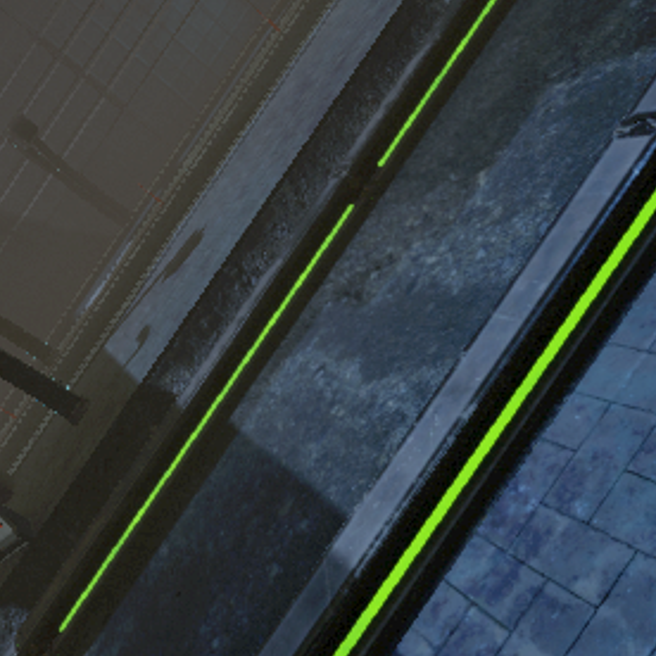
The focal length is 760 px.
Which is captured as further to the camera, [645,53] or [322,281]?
[322,281]

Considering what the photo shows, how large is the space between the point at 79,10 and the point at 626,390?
26348 millimetres

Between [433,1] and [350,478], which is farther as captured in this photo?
[433,1]

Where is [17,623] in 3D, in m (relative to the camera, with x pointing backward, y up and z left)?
(-13.57, -5.73, 6.01)

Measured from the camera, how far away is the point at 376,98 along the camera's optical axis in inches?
607

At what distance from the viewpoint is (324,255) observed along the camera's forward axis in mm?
13564

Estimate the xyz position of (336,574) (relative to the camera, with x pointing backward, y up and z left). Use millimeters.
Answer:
(-7060, -2348, -56)

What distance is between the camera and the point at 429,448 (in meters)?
7.22

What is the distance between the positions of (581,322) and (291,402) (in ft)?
16.8

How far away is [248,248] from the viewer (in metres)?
15.0

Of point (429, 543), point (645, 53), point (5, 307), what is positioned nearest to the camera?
point (429, 543)

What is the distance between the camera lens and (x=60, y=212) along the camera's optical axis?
89.6ft

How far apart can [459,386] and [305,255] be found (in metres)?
6.72

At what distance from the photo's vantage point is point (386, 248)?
12343 mm

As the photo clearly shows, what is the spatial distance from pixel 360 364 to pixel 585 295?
3700 mm

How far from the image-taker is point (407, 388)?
9.48m

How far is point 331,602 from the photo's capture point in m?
6.85

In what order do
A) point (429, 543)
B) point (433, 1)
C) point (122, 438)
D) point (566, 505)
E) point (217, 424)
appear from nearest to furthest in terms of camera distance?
point (566, 505) < point (429, 543) < point (217, 424) < point (122, 438) < point (433, 1)

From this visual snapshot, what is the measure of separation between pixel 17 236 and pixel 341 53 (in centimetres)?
1530

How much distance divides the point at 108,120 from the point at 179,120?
270 centimetres

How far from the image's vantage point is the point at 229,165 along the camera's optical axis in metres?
19.6

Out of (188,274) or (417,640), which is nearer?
(417,640)

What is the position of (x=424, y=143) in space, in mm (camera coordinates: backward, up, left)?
(-13689, 3059, -1539)
